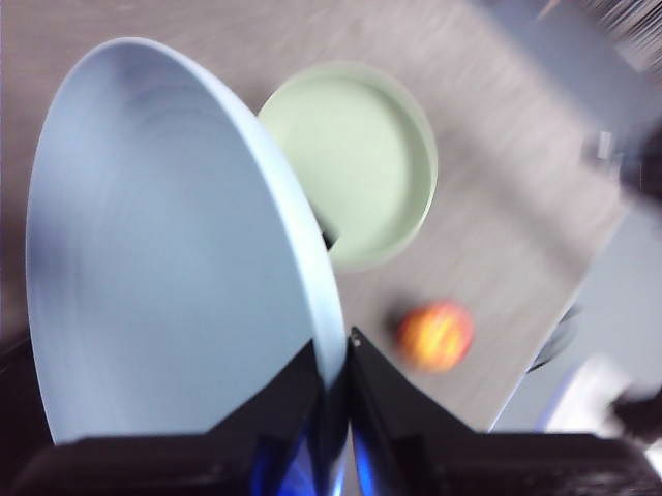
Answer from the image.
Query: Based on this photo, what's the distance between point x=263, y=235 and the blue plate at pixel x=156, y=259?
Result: 68 millimetres
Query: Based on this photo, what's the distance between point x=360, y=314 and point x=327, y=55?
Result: 371 millimetres
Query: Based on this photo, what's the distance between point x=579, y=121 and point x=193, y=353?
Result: 803 millimetres
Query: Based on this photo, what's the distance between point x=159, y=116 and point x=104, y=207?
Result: 61 millimetres
